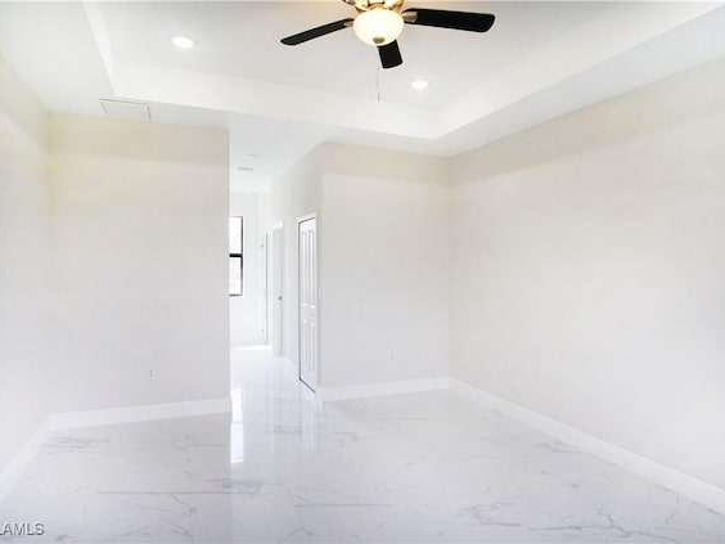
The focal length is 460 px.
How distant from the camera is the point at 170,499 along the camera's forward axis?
2.75m

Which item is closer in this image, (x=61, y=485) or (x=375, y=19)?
(x=375, y=19)

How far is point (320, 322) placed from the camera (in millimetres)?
4816

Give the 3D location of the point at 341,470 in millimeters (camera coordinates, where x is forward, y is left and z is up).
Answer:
(3156, 146, -1367)

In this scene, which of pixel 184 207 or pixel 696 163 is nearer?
pixel 696 163

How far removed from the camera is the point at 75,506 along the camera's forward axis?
2665 mm

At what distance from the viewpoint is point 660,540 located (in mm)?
2370

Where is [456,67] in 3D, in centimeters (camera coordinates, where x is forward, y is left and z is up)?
(365, -76, 164)

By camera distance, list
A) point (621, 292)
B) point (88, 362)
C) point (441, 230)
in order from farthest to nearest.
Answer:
point (441, 230) > point (88, 362) > point (621, 292)

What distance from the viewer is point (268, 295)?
26.8ft

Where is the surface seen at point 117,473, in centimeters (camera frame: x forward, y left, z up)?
(307, 164, -135)

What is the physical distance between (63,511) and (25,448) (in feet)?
2.86

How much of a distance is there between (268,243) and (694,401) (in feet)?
21.3

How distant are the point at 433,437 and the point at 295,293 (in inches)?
113

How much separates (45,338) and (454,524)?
347cm

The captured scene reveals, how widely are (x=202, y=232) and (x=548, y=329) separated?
3.28 meters

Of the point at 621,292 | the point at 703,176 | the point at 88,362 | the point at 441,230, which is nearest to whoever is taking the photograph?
the point at 703,176

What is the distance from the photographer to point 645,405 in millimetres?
3128

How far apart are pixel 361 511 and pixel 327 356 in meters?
2.23

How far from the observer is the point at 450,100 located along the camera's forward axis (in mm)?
4352

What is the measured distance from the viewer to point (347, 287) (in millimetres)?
4865

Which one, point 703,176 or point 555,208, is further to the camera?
point 555,208

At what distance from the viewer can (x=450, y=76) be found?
3.82 metres
